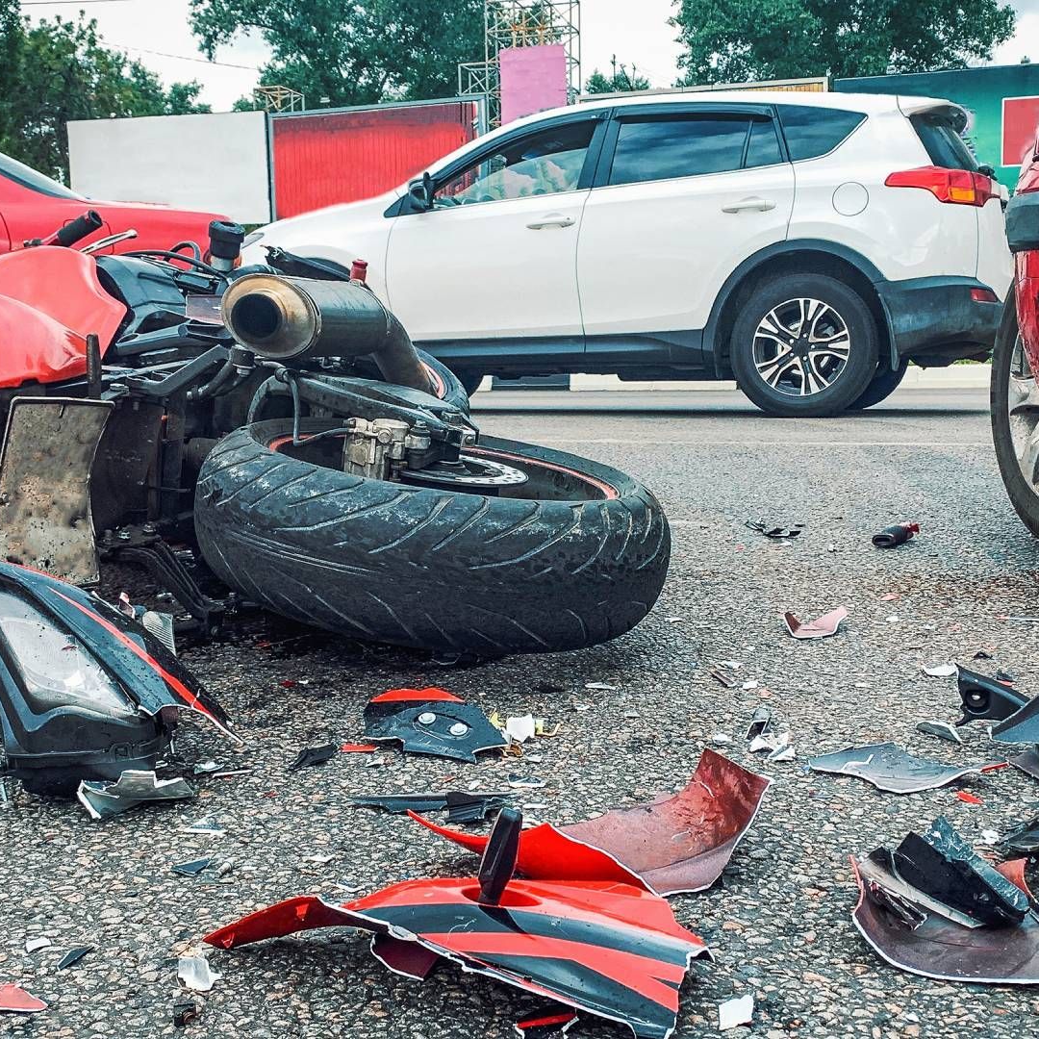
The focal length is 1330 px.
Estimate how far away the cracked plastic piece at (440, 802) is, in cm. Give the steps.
Endpoints: (352, 802), (508, 802)
Real span ≈ 22.8 cm
Span in the image = 508 - 352 = 156 px
Distance from the camera = focal length × real span / span in the image = 1330 × 22.8 / 156 = 194.4 cm
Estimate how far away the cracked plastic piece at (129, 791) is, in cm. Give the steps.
Endpoints: (81, 804), (185, 778)
Real span ≈ 15.5 cm
Span in the image = √((185 - 81)² + (804 - 778)²) = 107 px
Distance from the camera = focal length × real span / span in the image = 1330 × 15.5 / 107 = 192.7 cm
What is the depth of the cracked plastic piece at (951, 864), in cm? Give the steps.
Endpoints: (911, 832), (1011, 924)
Real span ≈ 16.4 cm
Span in the image = √((1011 - 911)² + (924 - 832)²) = 136 px
Distance from the camera = focal length × real span / span in the image = 1330 × 16.4 / 136 = 160.4 cm
